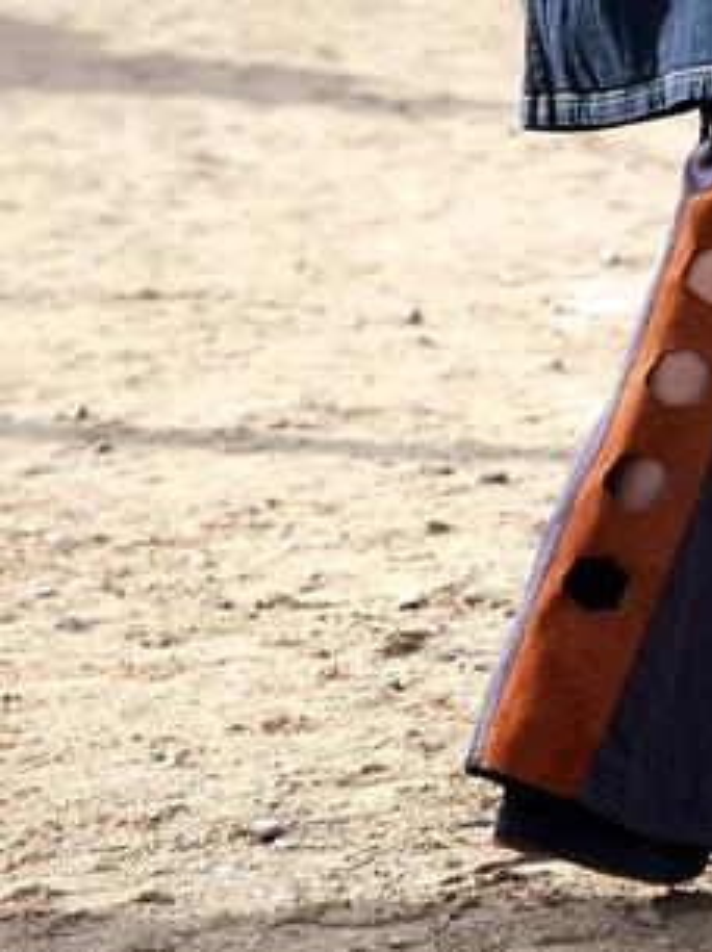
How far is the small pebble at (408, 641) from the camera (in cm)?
990.6
